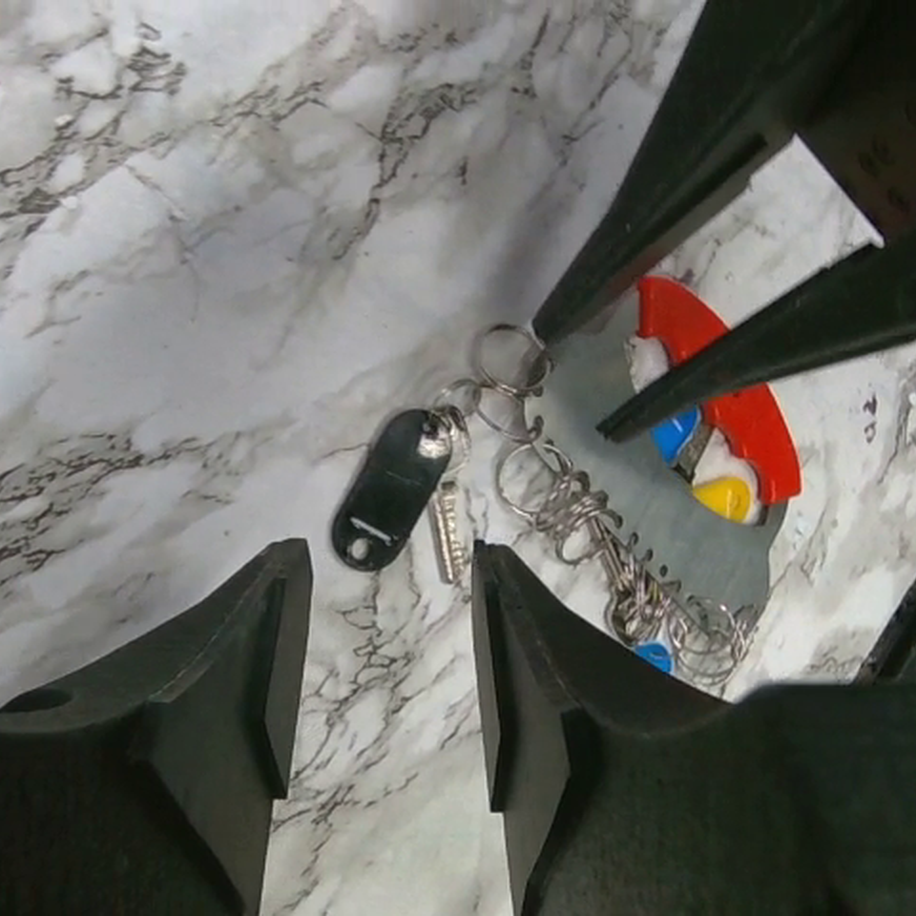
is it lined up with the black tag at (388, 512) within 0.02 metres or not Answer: No
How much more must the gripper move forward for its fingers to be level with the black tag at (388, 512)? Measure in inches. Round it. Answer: 2 inches
